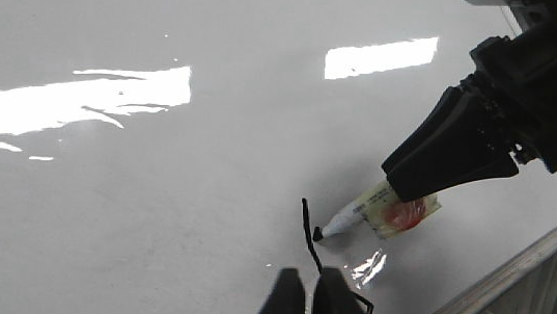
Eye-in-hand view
1. What's the planar correction from the current tool axis to the board at (x=83, y=103)?
(A) left 12.0 cm / up 0.3 cm
(B) right 12.0 cm / up 0.3 cm
(A) left 12.0 cm / up 0.3 cm
2. if the hand moves 8 cm straight ahead, does it still fall short of the board at (x=83, y=103)
(A) No
(B) Yes
(B) Yes
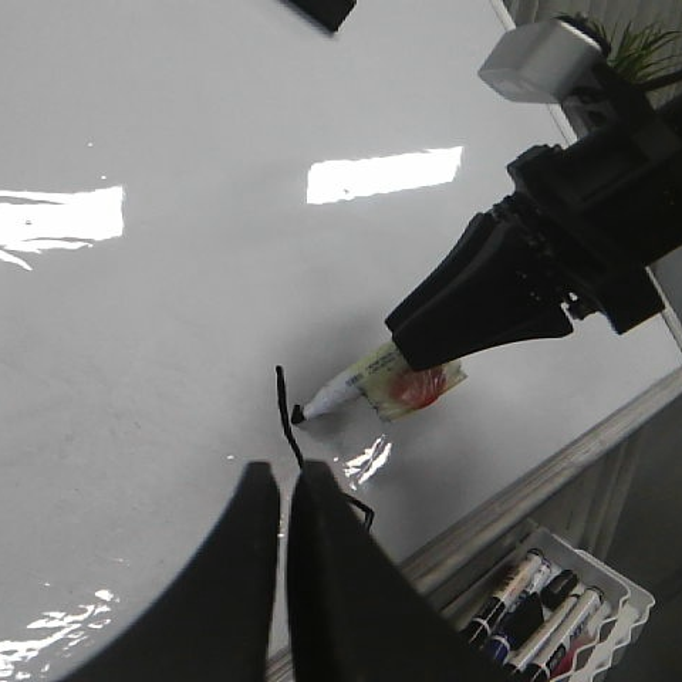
3. if the hand moves 37 cm straight ahead, does it still fall short of the stroke at (x=283, y=412)
(A) No
(B) Yes
(A) No
